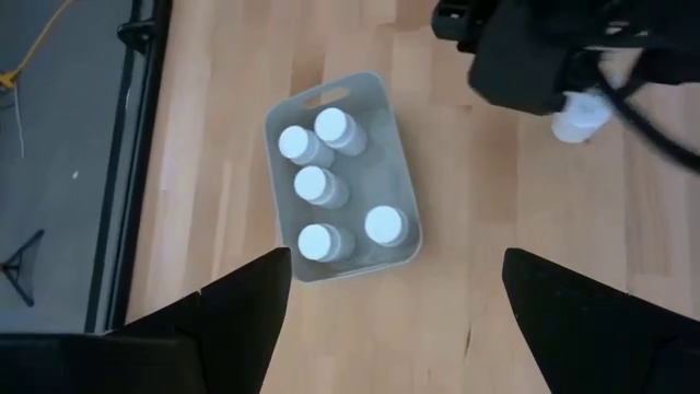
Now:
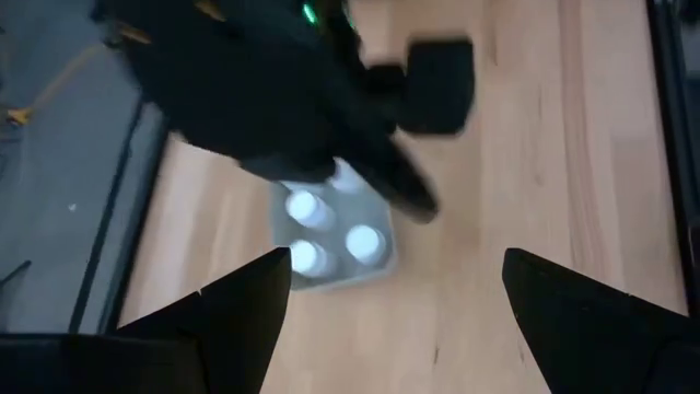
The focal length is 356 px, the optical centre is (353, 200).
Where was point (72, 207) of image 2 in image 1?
[75, 175]
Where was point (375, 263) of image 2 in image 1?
[398, 246]
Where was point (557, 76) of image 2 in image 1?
hidden
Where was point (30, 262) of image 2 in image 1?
[43, 231]
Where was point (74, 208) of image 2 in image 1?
[77, 176]
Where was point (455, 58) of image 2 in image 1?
moved
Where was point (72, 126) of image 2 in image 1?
[63, 90]
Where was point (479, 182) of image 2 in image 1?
[517, 150]
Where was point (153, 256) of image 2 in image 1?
[154, 240]
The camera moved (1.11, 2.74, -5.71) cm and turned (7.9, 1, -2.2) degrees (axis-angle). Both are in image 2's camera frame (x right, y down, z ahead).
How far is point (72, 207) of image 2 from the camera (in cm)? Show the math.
In image 1: (75, 175)
Lens distortion: small
Without the rotation = (75, 175) rotated by (-7.9, -1, 2.2) degrees = (66, 213)
Disparity in x = 66 - 72 = -6 px, too small to triangulate
Depth ≈ 188.2 cm
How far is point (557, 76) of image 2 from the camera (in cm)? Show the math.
In image 1: hidden, so can't triangulate
Depth ≈ 44.1 cm
